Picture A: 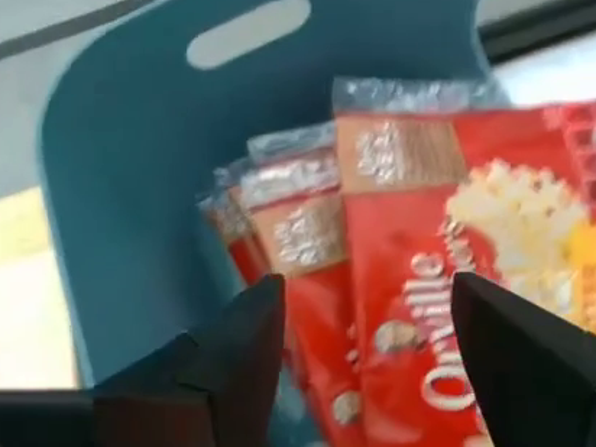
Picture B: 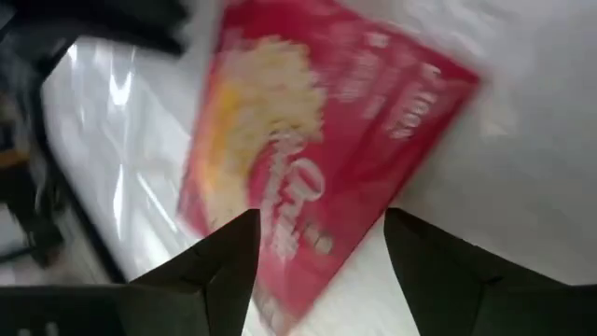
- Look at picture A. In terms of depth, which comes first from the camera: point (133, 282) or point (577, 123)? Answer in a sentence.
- Pretty sure it's point (577, 123).
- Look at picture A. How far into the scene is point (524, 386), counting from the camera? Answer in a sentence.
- It's about 7.3 centimetres away.
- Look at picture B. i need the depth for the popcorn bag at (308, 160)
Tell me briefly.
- Roughly 11.7 centimetres.
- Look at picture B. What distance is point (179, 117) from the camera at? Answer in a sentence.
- That's 19.3 centimetres.
